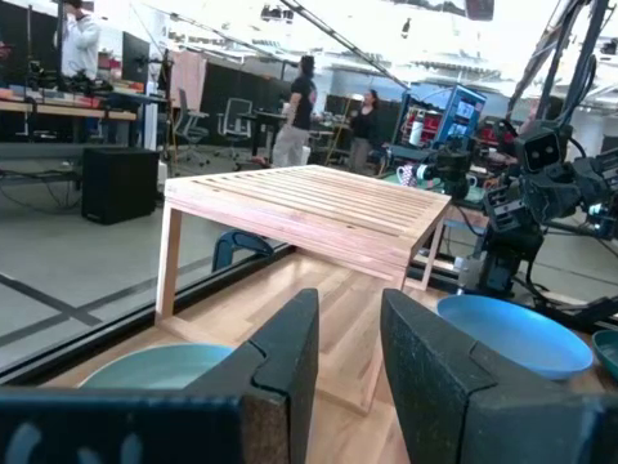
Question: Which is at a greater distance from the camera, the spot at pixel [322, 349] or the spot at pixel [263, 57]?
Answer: the spot at pixel [263, 57]

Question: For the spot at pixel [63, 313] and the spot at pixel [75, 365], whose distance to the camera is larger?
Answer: the spot at pixel [63, 313]

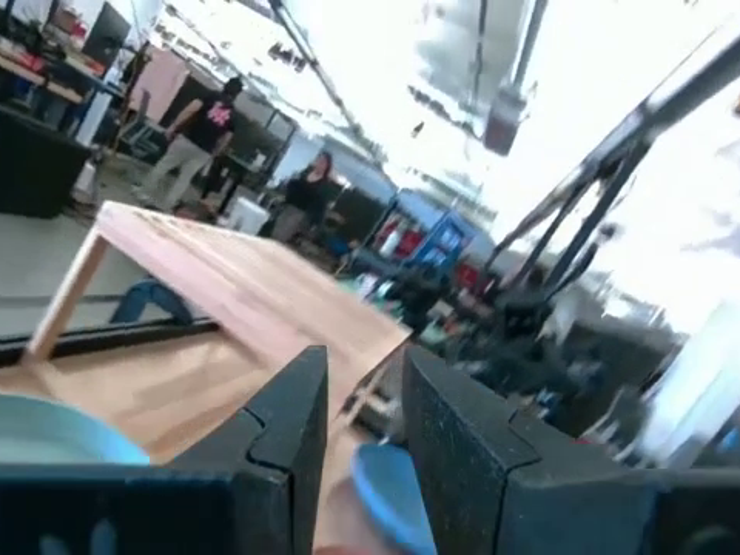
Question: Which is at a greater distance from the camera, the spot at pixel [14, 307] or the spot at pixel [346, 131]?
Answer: the spot at pixel [346, 131]

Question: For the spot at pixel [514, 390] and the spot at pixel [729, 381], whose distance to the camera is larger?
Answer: the spot at pixel [729, 381]

